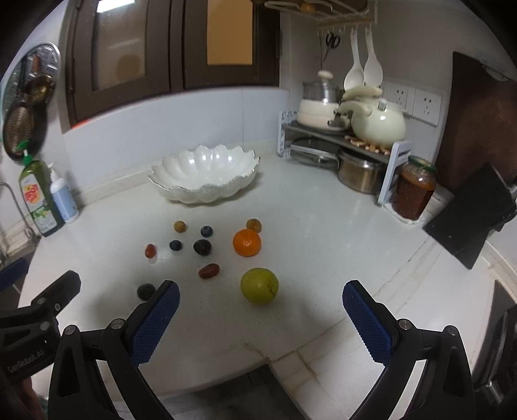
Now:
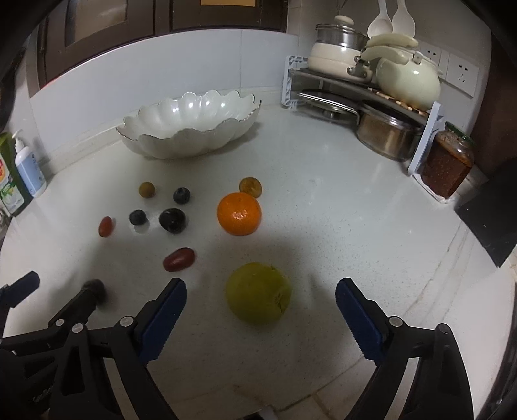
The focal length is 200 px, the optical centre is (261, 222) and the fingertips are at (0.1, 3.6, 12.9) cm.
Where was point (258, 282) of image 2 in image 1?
[258, 278]
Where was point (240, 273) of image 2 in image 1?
[248, 273]
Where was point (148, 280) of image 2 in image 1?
[187, 284]
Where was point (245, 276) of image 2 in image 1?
[250, 275]
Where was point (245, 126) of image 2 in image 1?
[249, 179]
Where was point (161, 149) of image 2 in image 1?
[189, 198]
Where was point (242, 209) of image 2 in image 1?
[249, 239]
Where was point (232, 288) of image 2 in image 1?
[243, 283]
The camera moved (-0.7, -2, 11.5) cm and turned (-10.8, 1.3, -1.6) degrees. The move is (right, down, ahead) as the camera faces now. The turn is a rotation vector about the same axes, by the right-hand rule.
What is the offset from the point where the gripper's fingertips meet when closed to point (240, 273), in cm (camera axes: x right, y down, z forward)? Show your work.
In image 1: (248, 273)
Lens distortion: small
With the camera's turn undone = (248, 273) rotated by (10.8, -1.3, 1.6) degrees = (243, 234)
Disparity in y = 234 - 273 = -39 px
Pixels from centre = 234 - 222 = 12 px
Depth = (focal length * move down - pixels from centre * move ahead) / disparity = (200 * (-2) - 12 * 11.5) / (-39) = (-400 - 138) / (-39) = -538 / (-39) = 13.8 cm
Right of the camera ≈ -1.5 cm
Down from the camera ≈ 3.7 cm
From the fingertips = (right, down, depth) - fingertips = (-1.5, 3.7, 13.8) - (0.1, 3.6, 12.9) = (-1.6, 0.1, 0.9) cm
Would closing now pinch that exact spot? maybe
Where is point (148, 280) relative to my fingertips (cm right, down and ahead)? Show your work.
In image 1: (187, 284)
Lens distortion: large, but it mostly cancels out here
With the camera's turn undone = (187, 284) rotated by (10.8, -1.3, 1.6) degrees = (184, 243)
Disparity in y = 243 - 280 = -37 px
Pixels from centre = 243 - 222 = 21 px
Depth = (focal length * move down - pixels from centre * move ahead) / disparity = (200 * (-2) - 21 * 11.5) / (-37) = (-400 - 241.5) / (-37) = -641.5 / (-37) = 17.3 cm
Right of the camera ≈ -11.4 cm
Down from the camera ≈ 5.9 cm
From the fingertips = (right, down, depth) - fingertips = (-11.4, 5.9, 17.3) - (0.1, 3.6, 12.9) = (-11.5, 2.3, 4.4) cm
Would closing now pinch that exact spot? no
